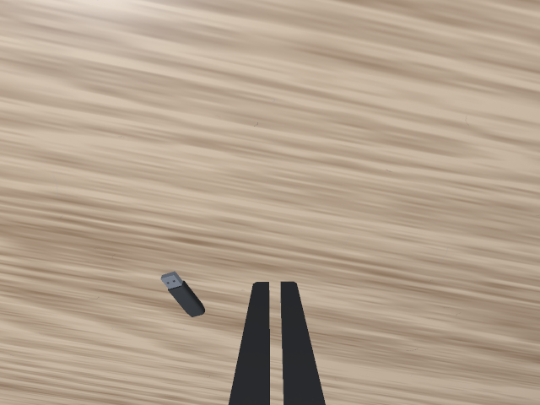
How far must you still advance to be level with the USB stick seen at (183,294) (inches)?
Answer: ~5.8 in
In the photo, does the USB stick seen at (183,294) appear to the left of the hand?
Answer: yes
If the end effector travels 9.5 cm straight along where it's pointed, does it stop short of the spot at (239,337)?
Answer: yes
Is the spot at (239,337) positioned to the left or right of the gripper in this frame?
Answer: left
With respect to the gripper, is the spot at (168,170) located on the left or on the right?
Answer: left
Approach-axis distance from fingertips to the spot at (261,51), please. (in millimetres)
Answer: ~154 mm
